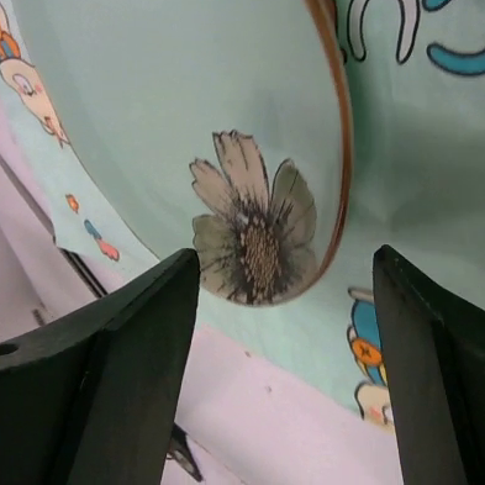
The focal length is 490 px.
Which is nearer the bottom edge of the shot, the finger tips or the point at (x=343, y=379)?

the point at (x=343, y=379)

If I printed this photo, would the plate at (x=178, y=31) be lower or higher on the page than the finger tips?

higher

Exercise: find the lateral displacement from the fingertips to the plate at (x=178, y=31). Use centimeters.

left 4.1 centimetres

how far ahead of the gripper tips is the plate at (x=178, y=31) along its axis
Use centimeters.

about 8.1 centimetres

